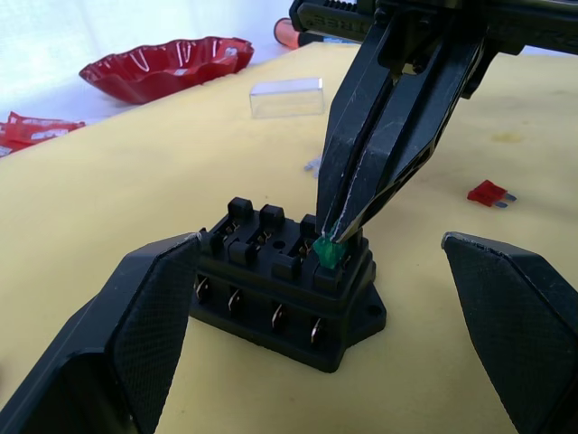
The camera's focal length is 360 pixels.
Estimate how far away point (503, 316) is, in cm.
7.4
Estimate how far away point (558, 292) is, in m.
0.064
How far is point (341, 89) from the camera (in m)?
0.113
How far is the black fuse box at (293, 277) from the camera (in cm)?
13.3
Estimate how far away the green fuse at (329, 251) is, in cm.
11.6
